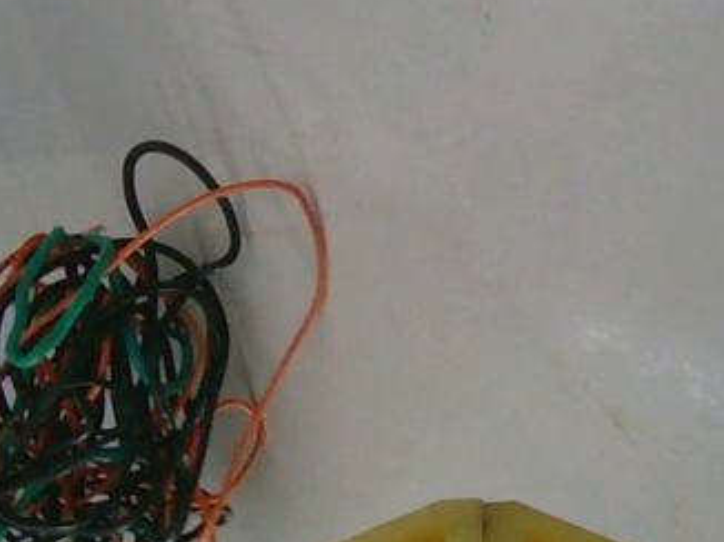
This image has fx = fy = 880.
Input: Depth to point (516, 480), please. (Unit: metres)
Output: 0.174 metres
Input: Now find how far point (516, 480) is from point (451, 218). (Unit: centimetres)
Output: 5.4 centimetres
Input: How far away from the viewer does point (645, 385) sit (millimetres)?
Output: 144 millimetres
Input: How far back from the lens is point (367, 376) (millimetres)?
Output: 201 millimetres
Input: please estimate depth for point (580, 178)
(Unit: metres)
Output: 0.142 metres
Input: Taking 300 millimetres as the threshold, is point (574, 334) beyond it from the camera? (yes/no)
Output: no
